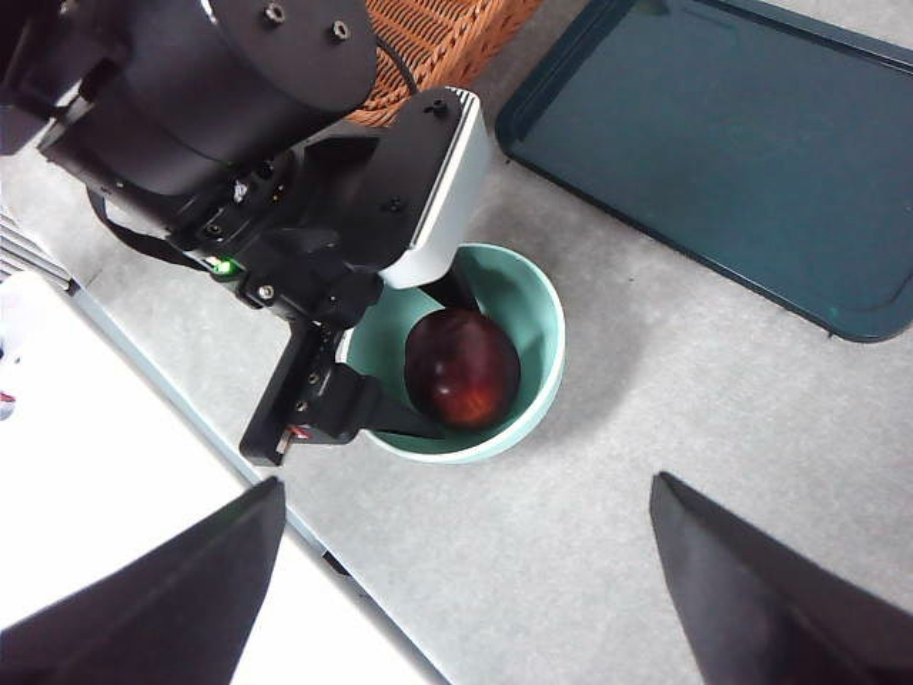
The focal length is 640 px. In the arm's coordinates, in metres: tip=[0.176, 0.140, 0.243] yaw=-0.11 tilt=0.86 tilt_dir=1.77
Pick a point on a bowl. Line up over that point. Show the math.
Bowl: pixel (538, 331)
Spot straight below the gripper: (617, 584)
Gap right in the image ≈ -0.027 m
Gap up in the image ≈ 0.126 m
Image right, in the arm's axes = (cos(yaw), sin(yaw)) = (cos(-0.11), sin(-0.11)) = (0.994, -0.110)
Image up, in the arm's axes = (-sin(yaw), cos(yaw)) = (0.110, 0.994)
Move = gap right · image right + gap up · image up = -0.027 · (0.994, -0.110) + 0.126 · (0.110, 0.994) = (-0.013, 0.128) m
Goal = tip + move = (0.176, 0.140) + (-0.013, 0.128) = (0.163, 0.268) m
Distance to move = √((-0.013)² + 0.128²) = 0.129 m
Lined up to begin with (within 0.02 m)? 0.129 ≥ 0.02, so no
